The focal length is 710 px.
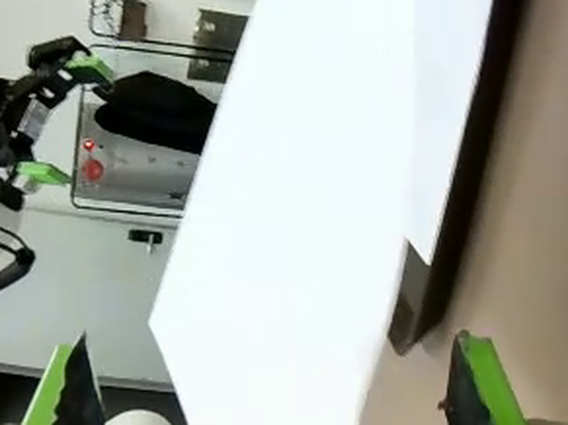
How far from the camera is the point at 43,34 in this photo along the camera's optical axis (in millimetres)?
4164

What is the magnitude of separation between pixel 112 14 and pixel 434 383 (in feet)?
13.345

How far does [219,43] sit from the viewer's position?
4.355 metres

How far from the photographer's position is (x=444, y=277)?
1.664 feet

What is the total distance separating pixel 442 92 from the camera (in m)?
0.567

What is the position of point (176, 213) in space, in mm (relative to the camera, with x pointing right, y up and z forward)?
(-750, -12, 4906)

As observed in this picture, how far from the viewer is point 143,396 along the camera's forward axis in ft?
16.971

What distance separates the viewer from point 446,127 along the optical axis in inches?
21.83

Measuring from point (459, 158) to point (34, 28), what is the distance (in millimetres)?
4192

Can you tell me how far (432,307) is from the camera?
512 mm

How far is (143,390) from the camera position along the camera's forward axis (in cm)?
517.0

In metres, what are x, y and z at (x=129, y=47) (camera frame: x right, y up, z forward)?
(-0.974, 1.033, 4.293)

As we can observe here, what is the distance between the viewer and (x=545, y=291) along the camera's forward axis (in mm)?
397

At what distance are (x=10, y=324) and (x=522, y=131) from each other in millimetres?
5079

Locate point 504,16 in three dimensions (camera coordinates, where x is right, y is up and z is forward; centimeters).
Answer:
(14.8, 12.9, 44.3)

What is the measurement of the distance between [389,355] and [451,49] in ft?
0.911
